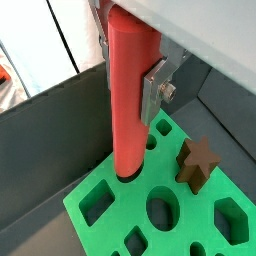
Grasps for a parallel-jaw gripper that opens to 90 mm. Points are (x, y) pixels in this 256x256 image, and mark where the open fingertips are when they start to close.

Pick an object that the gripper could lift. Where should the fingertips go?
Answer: [[173, 146], [213, 185]]

